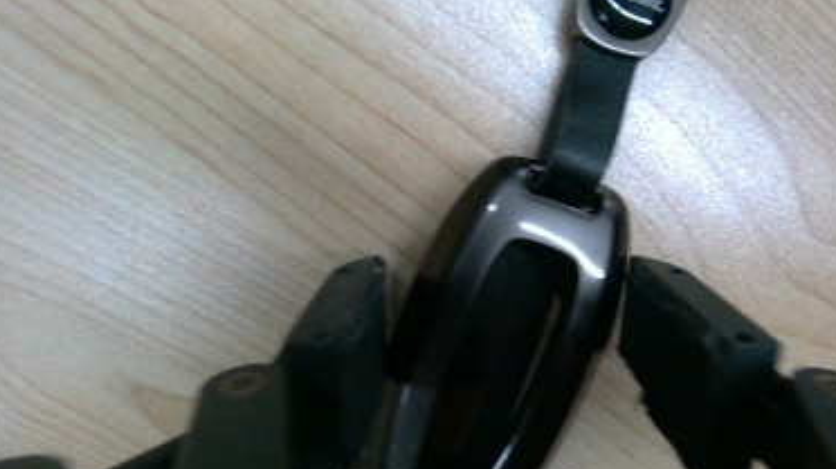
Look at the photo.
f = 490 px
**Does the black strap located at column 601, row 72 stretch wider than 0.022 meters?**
Nope

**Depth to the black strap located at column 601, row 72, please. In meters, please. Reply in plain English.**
In this image, the depth of the black strap located at column 601, row 72 is roughly 0.09 meters.

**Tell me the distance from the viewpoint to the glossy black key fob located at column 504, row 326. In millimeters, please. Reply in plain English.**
From the lens, the glossy black key fob located at column 504, row 326 is about 95 millimeters away.

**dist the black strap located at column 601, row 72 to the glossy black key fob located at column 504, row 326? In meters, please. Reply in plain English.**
In the real scene, the black strap located at column 601, row 72 and the glossy black key fob located at column 504, row 326 are separated by 0.05 meters, point to point.

